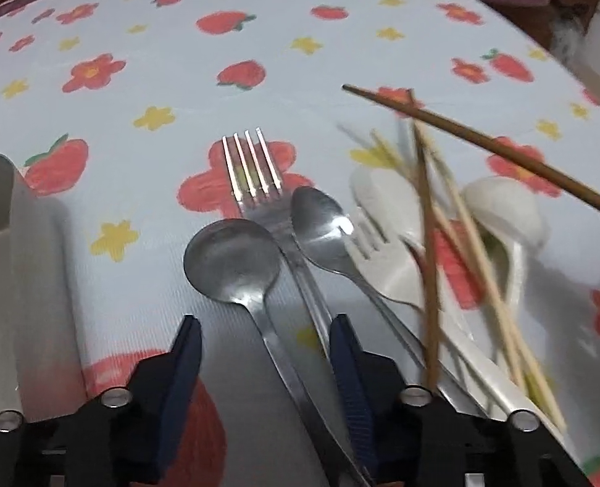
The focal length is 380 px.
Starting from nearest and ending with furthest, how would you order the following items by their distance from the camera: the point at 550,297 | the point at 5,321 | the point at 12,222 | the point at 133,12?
the point at 12,222
the point at 5,321
the point at 550,297
the point at 133,12

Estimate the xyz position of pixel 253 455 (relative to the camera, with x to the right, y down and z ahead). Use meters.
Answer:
(-0.017, 0.083, 0.132)

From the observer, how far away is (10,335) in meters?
0.142

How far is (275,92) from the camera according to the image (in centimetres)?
24.2

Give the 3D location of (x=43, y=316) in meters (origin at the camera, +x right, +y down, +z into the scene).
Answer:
(-0.099, 0.030, 0.121)

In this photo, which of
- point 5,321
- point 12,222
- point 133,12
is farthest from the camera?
point 133,12

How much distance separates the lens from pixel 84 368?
0.143 metres

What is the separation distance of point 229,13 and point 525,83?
0.282 meters

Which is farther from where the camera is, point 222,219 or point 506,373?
point 222,219

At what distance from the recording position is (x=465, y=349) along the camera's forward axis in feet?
0.481

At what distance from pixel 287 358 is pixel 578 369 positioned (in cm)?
15.2

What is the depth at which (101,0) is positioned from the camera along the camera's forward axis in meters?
0.343

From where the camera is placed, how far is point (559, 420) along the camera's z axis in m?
0.135

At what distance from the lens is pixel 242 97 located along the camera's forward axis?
0.237 metres

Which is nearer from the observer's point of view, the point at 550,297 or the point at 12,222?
the point at 12,222

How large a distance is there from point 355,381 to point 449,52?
1.015 feet

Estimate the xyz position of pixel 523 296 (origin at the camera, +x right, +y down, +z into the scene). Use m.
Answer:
(0.116, 0.028, 0.172)

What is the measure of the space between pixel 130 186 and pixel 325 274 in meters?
0.117

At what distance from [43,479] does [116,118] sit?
22.8cm

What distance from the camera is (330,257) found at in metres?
0.171

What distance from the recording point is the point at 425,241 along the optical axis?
0.550 ft

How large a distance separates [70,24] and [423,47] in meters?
0.367

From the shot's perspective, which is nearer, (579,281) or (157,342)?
(157,342)
